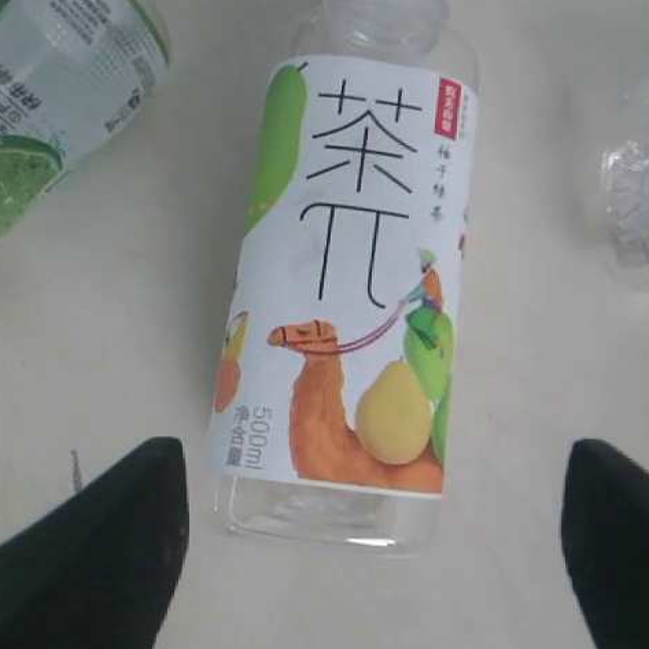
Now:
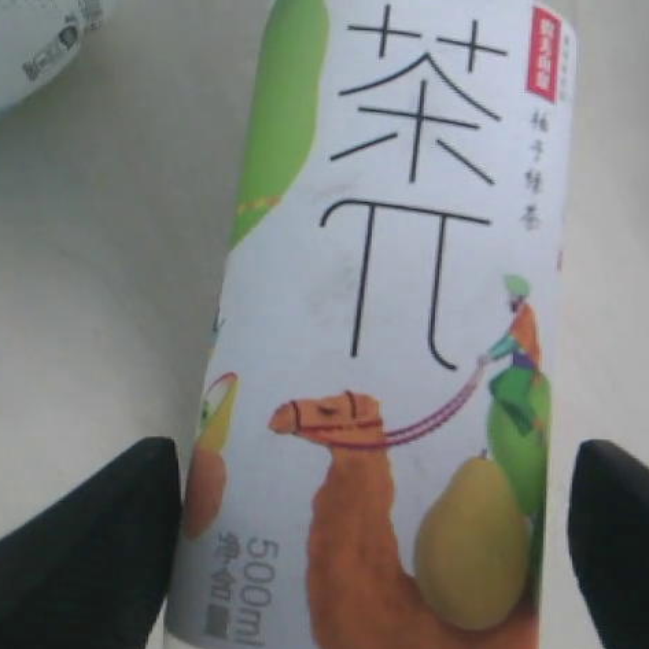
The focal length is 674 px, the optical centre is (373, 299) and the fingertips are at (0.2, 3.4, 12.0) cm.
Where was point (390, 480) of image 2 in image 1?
[341, 373]
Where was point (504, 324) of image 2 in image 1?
[417, 280]
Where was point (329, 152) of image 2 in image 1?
[306, 174]
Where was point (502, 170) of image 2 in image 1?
[418, 184]
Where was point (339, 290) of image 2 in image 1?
[311, 259]
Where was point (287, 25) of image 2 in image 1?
[280, 93]
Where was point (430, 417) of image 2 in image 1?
[367, 336]
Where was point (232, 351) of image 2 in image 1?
[245, 298]
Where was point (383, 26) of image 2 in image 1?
[341, 93]
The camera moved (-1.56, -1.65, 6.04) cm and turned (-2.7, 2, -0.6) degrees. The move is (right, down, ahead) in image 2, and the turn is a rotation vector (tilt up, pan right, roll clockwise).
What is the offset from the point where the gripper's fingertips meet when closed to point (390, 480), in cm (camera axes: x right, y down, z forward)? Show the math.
In image 1: (341, 373)
Lens distortion: small
Corrected for the turn = (341, 373) rotated by (2.7, -2, 0.6) degrees = (317, 341)
Shift in y = 341 - 480 = -139 px
Pixels from centre = 341 - 299 = 42 px
Depth = (focal length * move down - pixels from centre * move ahead) / shift = (674 * (-1.65) - 42 * 6.04) / (-139) = (-1112.1 - 253.68) / (-139) = -1365.78 / (-139) = 9.8 cm
Right of the camera = (x - centre x) * depth / focal length = (390 - 373) * 9.8 / 674 = 0.2 cm
Down from the camera = (y - centre y) * depth / focal length = (480 - 299) * 9.8 / 674 = 2.6 cm
From the fingertips = (right, down, depth) - fingertips = (0.2, 2.6, 9.8) - (0.2, 3.4, 12.0) = (0.0, -0.8, -2.2) cm
Between the fingers? maybe
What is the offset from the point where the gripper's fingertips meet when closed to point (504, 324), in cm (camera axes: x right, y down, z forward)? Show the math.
In image 1: (417, 280)
Lens distortion: small
Corrected for the turn = (417, 280) rotated by (2.7, -2, 0.6) degrees = (394, 249)
Shift in x = 394 - 504 = -110 px
Pixels from centre = 394 - 373 = 21 px
Depth = (focal length * move right - pixels from centre * move ahead) / shift = (674 * (-1.56) - 21 * 6.04) / (-110) = (-1051.44 - 126.84) / (-110) = -1178.28 / (-110) = 10.7 cm
Right of the camera = (x - centre x) * depth / focal length = (504 - 373) * 10.7 / 674 = 2.1 cm
Down from the camera = (y - centre y) * depth / focal length = (324 - 299) * 10.7 / 674 = 0.4 cm
From the fingertips = (right, down, depth) - fingertips = (2.1, 0.4, 10.7) - (0.2, 3.4, 12.0) = (1.9, -3.0, -1.3) cm
Between the fingers? no
